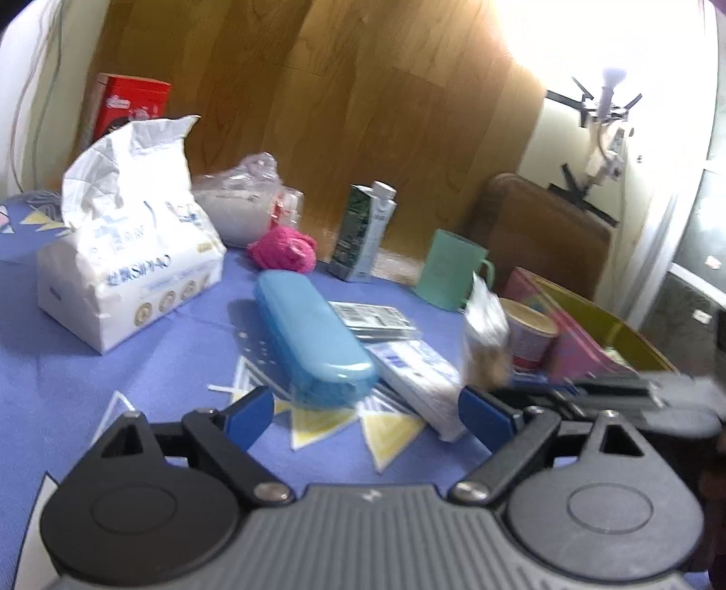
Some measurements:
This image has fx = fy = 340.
- Less than 10 cm from the camera: is that where the white tissue pack seen at (132, 254) is? Reply YES or NO.
= NO
- Is it point (576, 61) or point (355, 375) that's closer to the camera?
= point (355, 375)
- Estimate the distance between the camera and the blue plastic case seen at (313, 331). In cm, please. No need to be exact. Number only.
= 21
